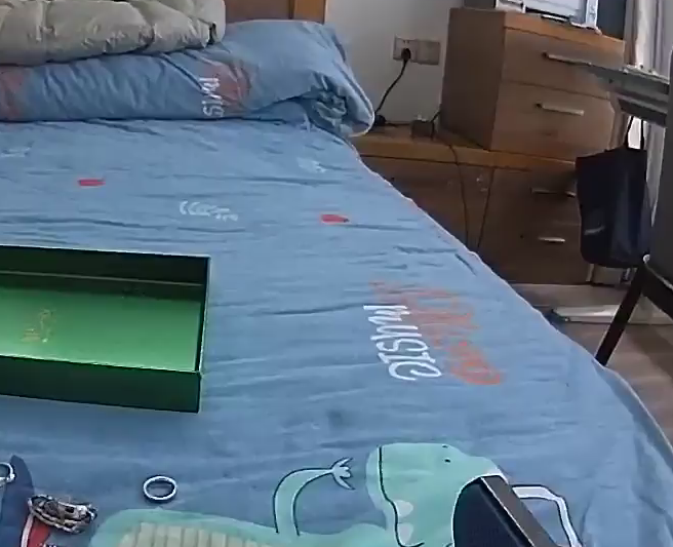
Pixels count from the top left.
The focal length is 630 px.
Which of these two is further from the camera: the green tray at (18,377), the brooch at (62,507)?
the green tray
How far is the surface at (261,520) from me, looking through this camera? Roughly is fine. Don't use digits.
fourteen inches
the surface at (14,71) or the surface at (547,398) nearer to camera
the surface at (547,398)
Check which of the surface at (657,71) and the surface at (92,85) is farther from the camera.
the surface at (657,71)
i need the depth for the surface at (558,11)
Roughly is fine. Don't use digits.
seventy-three inches
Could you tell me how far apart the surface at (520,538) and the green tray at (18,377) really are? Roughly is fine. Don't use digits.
sixteen inches
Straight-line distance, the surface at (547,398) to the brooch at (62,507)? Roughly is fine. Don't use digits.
sixteen inches
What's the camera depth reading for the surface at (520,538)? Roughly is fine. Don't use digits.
four inches
